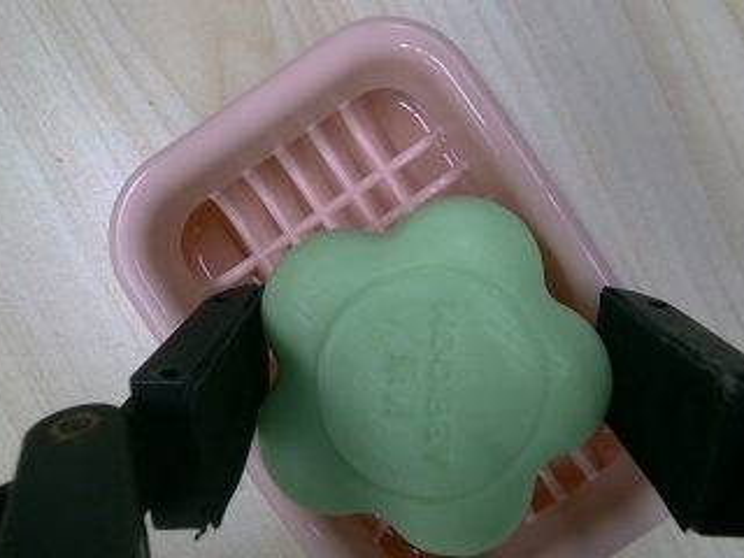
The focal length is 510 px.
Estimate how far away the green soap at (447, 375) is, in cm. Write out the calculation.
True size ~ 4.9 cm
Opposite edges: (282, 369), (609, 381)
Size in the image = sqrt((609 - 282)**2 + (381 - 369)**2) = 327 px
Depth = focal length * true size / size in the image = 510 * 4.9 / 327 = 7.6 cm
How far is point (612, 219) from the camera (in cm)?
13.5
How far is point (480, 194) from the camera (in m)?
0.112
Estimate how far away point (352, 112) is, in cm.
11.8
